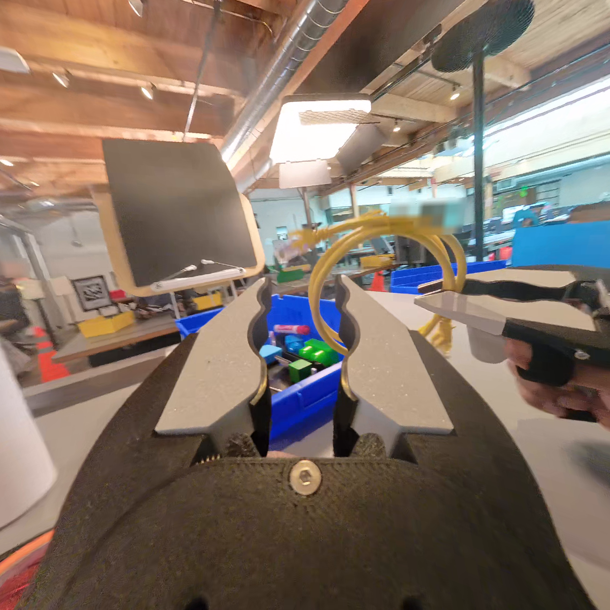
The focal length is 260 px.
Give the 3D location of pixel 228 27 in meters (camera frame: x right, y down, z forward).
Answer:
(-0.813, -2.940, 2.711)

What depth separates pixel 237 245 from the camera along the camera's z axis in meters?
0.67

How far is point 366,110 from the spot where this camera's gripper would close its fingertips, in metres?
0.63

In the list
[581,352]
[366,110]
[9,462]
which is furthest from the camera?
[366,110]

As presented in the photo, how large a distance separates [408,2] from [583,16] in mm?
3565

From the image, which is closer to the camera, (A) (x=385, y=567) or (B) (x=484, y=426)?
(A) (x=385, y=567)

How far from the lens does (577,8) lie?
3127 mm

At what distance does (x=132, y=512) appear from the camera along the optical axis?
0.151 ft

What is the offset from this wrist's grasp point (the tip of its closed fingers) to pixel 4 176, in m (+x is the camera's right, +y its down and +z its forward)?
(-5.211, -2.216, 4.283)

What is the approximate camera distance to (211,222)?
0.65 meters

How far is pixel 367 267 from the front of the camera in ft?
9.14

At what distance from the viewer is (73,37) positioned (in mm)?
2384

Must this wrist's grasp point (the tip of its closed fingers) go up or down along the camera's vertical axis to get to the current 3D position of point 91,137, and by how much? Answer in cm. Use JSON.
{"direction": "up", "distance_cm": 272.3}

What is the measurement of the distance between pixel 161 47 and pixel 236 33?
2.676 ft

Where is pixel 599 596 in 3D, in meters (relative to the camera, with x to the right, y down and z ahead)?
(0.148, 0.147, 0.129)

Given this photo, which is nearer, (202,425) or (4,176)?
(202,425)

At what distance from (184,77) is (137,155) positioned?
128.16 inches

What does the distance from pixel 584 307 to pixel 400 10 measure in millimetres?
2762

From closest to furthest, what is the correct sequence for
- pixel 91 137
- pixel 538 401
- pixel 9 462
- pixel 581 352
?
pixel 581 352
pixel 538 401
pixel 9 462
pixel 91 137

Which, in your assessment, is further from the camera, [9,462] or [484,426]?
[9,462]

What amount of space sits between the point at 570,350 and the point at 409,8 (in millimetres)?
2752

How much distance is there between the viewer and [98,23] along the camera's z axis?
245.9 centimetres

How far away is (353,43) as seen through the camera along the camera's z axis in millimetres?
2237

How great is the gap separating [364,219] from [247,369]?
0.13 metres

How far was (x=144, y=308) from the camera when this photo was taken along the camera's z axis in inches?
78.95

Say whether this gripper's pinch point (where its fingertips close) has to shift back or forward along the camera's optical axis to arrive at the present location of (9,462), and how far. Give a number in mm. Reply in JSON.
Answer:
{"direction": "forward", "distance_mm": 72}

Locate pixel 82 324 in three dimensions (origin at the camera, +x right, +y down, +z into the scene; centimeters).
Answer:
(-148.0, 13.2, 170.2)
